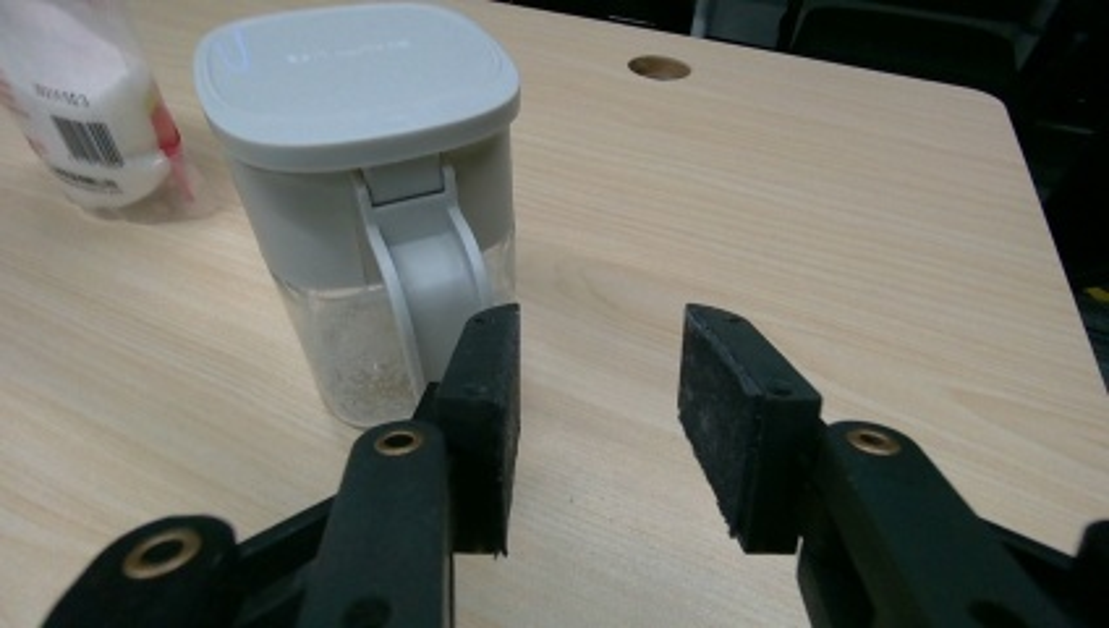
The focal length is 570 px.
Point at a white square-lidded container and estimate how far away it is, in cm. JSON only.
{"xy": [359, 98], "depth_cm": 13.1}
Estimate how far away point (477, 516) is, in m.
0.075
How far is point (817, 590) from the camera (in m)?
0.068
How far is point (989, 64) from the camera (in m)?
1.006
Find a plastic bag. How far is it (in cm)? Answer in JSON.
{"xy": [79, 87], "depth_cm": 22.6}
